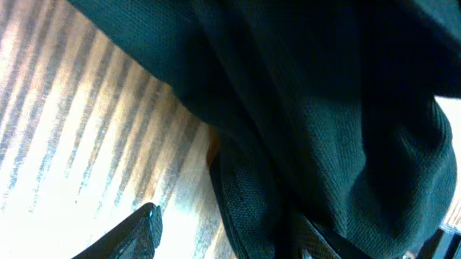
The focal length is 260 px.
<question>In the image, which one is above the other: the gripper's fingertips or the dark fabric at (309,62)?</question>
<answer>the dark fabric at (309,62)</answer>
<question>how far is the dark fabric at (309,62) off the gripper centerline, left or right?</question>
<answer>right: 2.5 cm</answer>
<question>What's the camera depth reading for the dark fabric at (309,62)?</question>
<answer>around 7.6 cm</answer>
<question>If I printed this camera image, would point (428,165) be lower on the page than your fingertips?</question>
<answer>no</answer>
